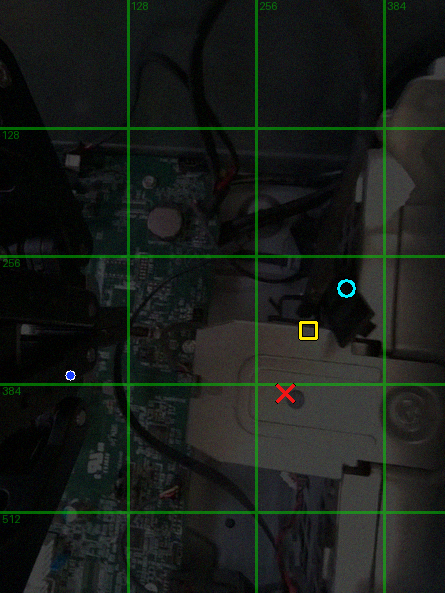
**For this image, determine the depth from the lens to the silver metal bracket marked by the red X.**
12.3 centimeters

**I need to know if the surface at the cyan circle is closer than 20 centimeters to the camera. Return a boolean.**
True

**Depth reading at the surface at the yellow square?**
12.3 centimeters

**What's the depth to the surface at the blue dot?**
9.7 centimeters

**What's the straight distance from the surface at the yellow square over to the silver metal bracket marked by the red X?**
2.3 centimeters

